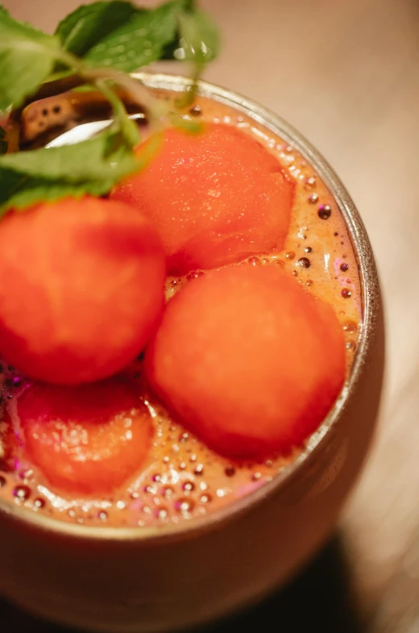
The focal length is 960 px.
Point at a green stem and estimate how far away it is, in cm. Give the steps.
Location: (122, 82)
Edges: (60, 53), (166, 118)
Span in the image = √((166 - 60)² + (118 - 53)²) = 124 px
Physical span ≈ 1.6 cm
Depth = focal length · physical span / span in the image = 960 · 1.6 / 124 = 12.4 cm
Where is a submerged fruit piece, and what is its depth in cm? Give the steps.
Location: (247, 360)
Edges: (162, 322), (334, 397)
Span in the image = √((334 - 162)² + (397 - 322)²) = 188 px
Physical span ≈ 2.5 cm
Depth = focal length · physical span / span in the image = 960 · 2.5 / 188 = 12.8 cm
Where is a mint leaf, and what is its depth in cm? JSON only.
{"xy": [197, 37], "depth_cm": 12.7}
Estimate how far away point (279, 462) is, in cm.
13.2
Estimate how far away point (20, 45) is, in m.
0.127
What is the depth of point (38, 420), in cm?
13.5
